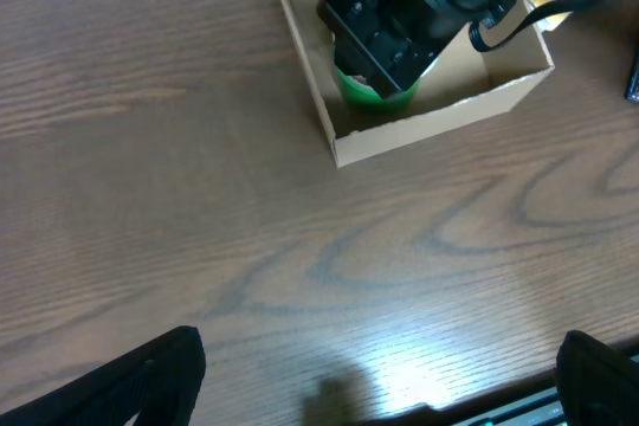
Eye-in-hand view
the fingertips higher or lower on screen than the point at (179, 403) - higher
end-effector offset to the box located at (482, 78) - right by 11.2 centimeters; up by 2.2 centimeters; forward by 36.3 centimeters
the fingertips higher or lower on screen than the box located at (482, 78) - lower
